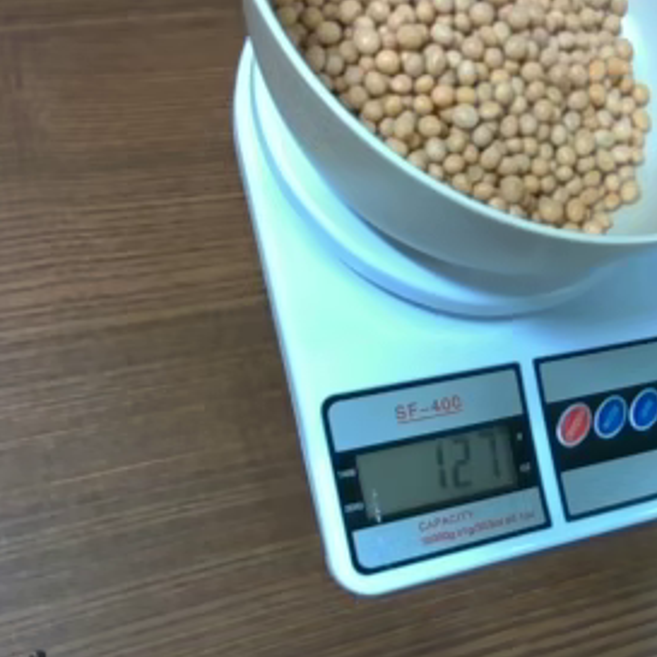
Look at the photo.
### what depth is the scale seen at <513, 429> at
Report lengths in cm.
25.7 cm

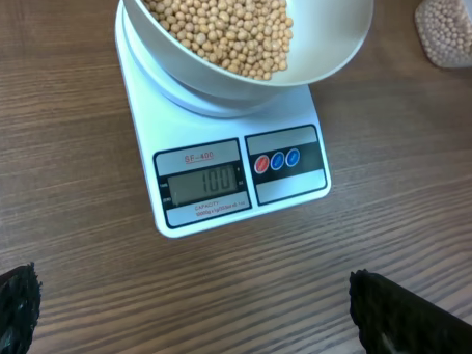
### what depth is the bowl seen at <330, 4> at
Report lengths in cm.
24.3 cm

